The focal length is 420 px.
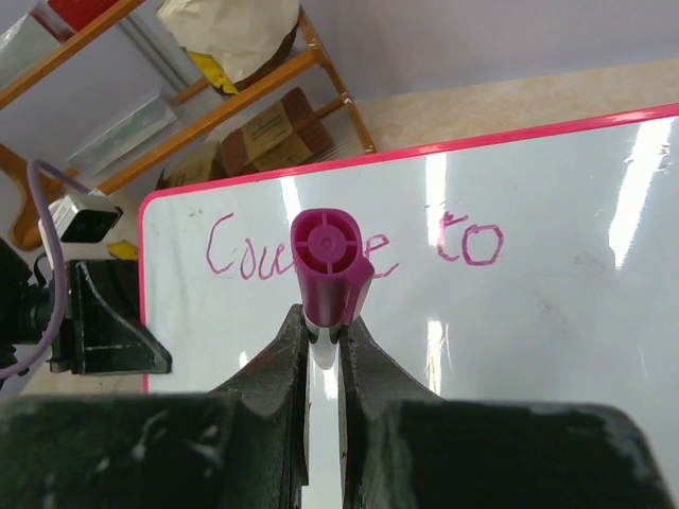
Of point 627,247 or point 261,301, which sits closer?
point 627,247

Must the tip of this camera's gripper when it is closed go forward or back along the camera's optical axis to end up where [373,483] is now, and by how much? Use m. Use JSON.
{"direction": "back", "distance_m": 0.095}

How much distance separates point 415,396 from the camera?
0.074m

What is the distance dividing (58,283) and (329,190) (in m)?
0.205

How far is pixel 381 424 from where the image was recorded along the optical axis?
4.2cm

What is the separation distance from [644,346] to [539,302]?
47mm

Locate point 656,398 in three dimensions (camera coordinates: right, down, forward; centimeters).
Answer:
(14.2, 6.3, 18.4)

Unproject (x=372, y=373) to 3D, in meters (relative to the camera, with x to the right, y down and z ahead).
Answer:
(0.007, 0.025, 0.089)

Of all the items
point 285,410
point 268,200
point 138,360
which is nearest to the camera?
point 285,410

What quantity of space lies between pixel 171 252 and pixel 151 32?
629 millimetres

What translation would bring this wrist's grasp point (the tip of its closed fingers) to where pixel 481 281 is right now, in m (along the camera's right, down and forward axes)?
(0.080, -0.008, 0.073)

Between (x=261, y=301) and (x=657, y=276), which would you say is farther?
(x=261, y=301)

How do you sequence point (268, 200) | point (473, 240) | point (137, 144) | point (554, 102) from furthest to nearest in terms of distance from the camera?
point (137, 144), point (554, 102), point (268, 200), point (473, 240)

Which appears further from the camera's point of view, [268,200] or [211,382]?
[211,382]

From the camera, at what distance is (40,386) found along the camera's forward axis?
2.045 feet

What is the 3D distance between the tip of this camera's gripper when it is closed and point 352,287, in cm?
7.5

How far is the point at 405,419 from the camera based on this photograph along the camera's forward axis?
0.039 m

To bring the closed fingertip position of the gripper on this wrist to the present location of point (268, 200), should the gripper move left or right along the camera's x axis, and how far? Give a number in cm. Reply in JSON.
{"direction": "left", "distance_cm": 4.6}

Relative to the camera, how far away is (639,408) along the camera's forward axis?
187 mm

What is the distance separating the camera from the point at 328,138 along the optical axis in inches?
23.15

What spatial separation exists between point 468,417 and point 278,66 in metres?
0.524

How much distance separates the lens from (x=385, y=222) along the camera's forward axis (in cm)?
24.9

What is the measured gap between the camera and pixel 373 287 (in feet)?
0.827

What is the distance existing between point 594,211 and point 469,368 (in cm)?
10.1

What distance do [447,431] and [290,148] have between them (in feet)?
1.869

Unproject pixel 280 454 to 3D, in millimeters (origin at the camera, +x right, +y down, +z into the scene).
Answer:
(-9, 29, 61)

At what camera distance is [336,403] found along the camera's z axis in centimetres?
26.8
